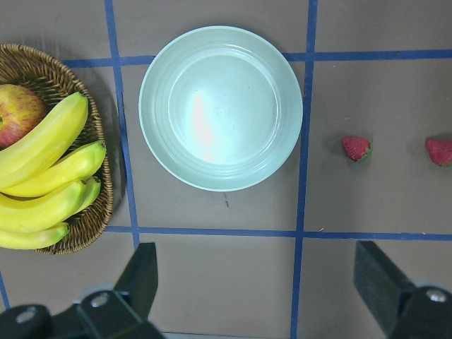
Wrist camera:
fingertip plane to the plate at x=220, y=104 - 27.3 cm
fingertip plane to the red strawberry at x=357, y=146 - 24.8 cm
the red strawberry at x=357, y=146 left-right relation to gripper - right
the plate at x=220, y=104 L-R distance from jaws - 3.1 cm left
